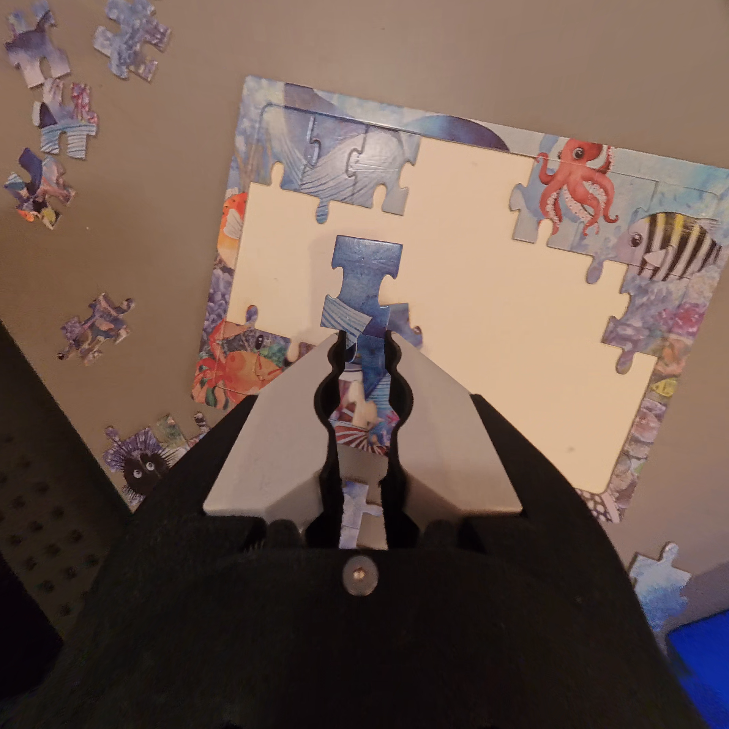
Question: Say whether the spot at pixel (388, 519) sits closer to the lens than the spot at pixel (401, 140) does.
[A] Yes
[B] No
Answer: B

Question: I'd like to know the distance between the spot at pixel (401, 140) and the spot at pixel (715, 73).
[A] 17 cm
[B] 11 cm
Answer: A

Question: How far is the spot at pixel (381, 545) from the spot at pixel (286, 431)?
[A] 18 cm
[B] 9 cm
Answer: A

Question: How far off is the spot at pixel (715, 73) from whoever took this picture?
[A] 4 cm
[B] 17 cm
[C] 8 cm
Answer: B

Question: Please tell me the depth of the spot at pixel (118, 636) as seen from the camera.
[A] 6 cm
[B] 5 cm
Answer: B

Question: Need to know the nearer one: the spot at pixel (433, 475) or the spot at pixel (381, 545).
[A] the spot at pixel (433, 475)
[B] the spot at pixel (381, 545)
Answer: A

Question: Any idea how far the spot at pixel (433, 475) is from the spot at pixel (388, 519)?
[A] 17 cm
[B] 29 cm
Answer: A

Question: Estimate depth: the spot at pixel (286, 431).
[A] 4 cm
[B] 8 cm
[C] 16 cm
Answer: B

